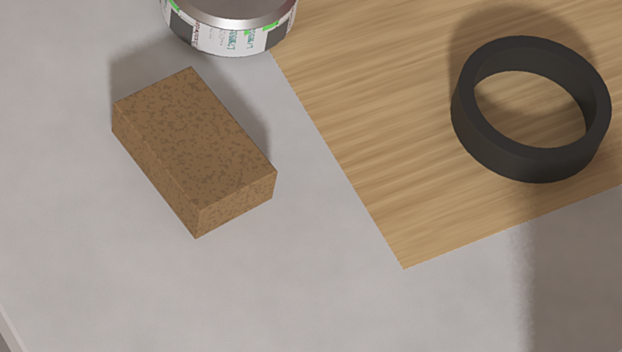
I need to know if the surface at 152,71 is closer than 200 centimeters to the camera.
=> yep
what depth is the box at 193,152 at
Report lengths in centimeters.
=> 89.0 centimeters
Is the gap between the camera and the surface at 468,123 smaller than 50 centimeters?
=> nope
